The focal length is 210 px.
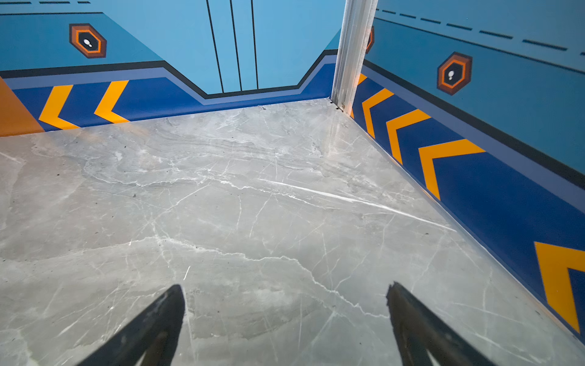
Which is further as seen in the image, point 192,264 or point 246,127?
point 246,127

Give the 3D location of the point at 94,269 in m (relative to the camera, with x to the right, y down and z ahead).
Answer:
(-0.174, 0.078, 0.185)

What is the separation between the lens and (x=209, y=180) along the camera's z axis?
0.878ft

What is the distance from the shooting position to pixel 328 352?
0.148 metres

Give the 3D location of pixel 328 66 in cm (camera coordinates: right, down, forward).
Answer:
(9.2, -23.0, 45.6)

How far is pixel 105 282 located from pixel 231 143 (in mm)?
213

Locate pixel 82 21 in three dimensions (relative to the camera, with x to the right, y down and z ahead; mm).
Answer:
(-303, -216, 303)

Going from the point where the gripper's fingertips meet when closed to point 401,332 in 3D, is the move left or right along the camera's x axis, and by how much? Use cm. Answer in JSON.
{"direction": "right", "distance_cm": 4.8}

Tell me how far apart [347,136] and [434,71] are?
0.141m

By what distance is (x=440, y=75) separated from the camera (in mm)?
278

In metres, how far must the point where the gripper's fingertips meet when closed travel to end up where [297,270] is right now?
0.099

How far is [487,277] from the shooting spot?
0.187 m

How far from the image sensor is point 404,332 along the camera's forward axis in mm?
82

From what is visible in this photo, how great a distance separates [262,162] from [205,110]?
0.738 ft

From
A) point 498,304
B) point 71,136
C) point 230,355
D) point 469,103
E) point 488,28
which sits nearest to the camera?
point 230,355

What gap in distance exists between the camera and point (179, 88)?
0.395m

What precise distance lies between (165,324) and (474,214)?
13.78 inches

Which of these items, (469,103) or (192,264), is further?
(469,103)

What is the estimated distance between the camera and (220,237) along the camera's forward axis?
8.26 inches

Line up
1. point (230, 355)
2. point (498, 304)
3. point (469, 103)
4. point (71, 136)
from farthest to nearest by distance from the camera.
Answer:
point (71, 136), point (469, 103), point (498, 304), point (230, 355)

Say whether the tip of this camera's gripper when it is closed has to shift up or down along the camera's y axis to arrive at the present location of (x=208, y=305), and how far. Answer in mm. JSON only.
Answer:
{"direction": "down", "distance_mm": 47}

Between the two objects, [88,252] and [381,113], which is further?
[381,113]

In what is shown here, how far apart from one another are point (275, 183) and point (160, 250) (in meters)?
0.140

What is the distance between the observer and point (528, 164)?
210 millimetres

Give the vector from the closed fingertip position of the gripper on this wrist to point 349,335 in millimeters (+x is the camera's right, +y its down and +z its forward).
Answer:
(48, 61, 61)

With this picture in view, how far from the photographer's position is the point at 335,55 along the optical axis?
1.458 ft

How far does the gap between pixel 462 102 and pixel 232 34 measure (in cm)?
37.1
